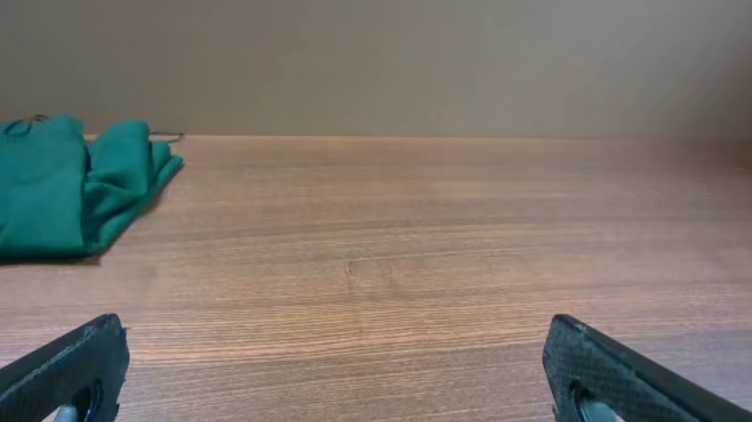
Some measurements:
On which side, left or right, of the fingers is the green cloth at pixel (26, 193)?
That's left.
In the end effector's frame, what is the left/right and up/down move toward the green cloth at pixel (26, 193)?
You'd move 28 cm to the left and 10 cm down.
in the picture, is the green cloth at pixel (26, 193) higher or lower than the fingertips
In the picture, the green cloth at pixel (26, 193) appears higher than the fingertips.
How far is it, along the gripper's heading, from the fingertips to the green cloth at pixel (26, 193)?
About 27 cm along the axis.
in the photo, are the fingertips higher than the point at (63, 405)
Yes.
